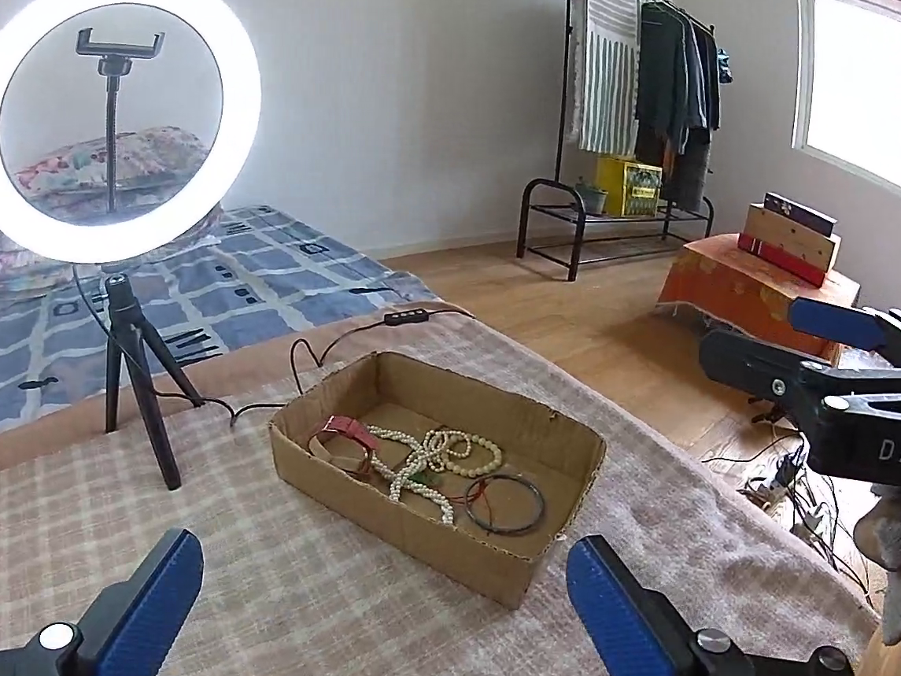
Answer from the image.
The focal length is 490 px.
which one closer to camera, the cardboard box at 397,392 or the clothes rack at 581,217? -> cardboard box
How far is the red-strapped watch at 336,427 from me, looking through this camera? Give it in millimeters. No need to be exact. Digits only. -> 403
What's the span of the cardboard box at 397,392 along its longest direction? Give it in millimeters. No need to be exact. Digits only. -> 263
